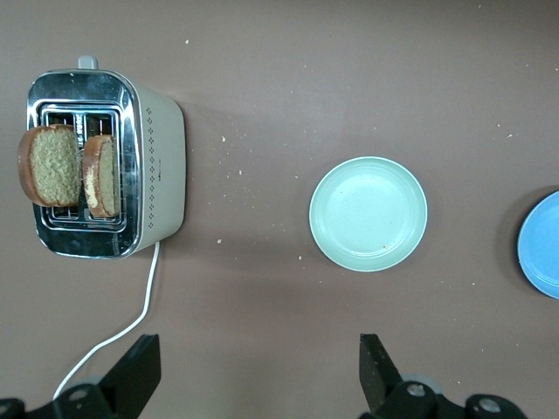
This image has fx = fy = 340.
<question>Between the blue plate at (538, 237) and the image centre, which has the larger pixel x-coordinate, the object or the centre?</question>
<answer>the object</answer>
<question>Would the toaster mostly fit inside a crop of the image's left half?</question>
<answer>yes</answer>
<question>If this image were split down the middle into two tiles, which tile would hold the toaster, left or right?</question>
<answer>left</answer>
